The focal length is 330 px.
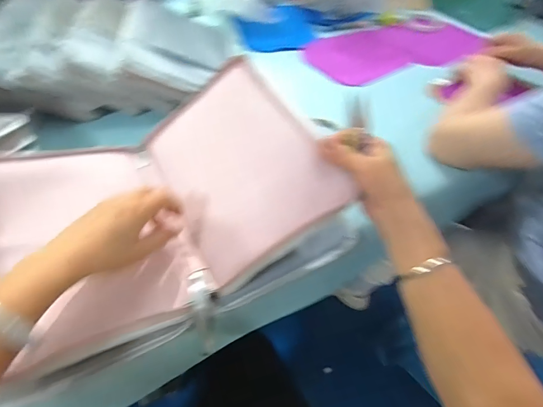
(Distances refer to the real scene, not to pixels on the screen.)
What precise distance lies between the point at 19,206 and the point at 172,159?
206 mm

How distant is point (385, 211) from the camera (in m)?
0.380

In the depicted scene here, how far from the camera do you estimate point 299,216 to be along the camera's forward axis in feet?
1.277

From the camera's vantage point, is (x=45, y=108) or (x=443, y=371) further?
(x=45, y=108)

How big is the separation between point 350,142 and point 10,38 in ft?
1.927

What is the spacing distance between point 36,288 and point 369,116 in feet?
2.266

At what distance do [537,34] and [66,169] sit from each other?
127.0 centimetres

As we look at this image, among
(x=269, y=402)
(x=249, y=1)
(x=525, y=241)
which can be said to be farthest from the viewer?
(x=249, y=1)

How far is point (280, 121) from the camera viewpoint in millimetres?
423

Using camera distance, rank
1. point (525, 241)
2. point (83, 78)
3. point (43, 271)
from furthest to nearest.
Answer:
1. point (525, 241)
2. point (83, 78)
3. point (43, 271)

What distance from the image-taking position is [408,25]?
89.9 cm

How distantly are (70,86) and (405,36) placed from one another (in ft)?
2.564

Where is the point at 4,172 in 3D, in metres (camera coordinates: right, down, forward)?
(-0.334, -0.039, 0.380)

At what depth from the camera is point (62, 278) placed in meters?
0.261

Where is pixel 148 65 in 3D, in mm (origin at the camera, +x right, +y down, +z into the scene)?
(-204, -229, 527)

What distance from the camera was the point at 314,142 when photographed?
393 millimetres

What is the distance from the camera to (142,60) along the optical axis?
52.5cm

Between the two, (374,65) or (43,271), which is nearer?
(43,271)

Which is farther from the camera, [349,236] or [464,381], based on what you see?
[349,236]

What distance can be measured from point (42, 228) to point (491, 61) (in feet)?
2.783

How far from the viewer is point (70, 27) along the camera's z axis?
566 millimetres

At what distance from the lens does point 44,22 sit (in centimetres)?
55.5

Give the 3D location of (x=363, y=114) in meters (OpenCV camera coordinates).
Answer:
(0.197, -0.195, 0.750)
